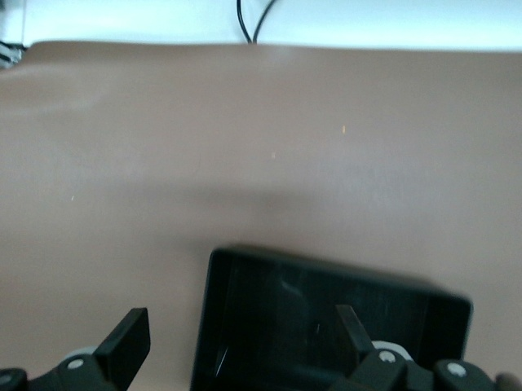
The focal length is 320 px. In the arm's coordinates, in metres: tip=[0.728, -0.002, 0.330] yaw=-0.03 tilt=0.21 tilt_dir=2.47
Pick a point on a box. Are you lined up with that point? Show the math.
Box: pixel (326, 326)
Going straight down, the gripper lands at: (289, 236)
Offset right in the picture ≈ 0.055 m
Offset up in the picture ≈ -0.139 m
Picture right, in the arm's axes = (cos(yaw), sin(yaw)) = (cos(-0.03), sin(-0.03)) = (1.000, -0.030)
Picture up, in the arm's axes = (-sin(yaw), cos(yaw)) = (0.030, 1.000)
Move = offset right × picture right + offset up × picture up = 0.055 × (1.000, -0.030) + (-0.139) × (0.030, 1.000) = (0.051, -0.141) m
Target = tip + move = (0.728, -0.002) + (0.051, -0.141) = (0.779, -0.143) m
Distance to move = √(0.051² + (-0.141)²) = 0.150 m
Lined up (within 0.02 m)? 0.150 ≥ 0.02, so no
